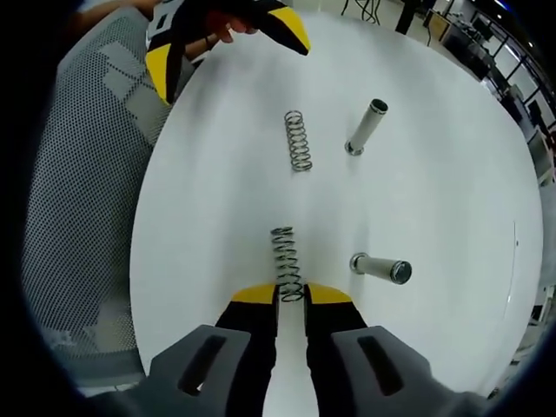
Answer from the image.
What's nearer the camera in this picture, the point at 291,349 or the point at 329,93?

The point at 291,349.

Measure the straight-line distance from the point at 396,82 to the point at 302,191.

About 21.1 centimeters.

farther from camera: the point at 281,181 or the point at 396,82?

The point at 396,82.

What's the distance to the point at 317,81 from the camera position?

About 16.6 centimeters.

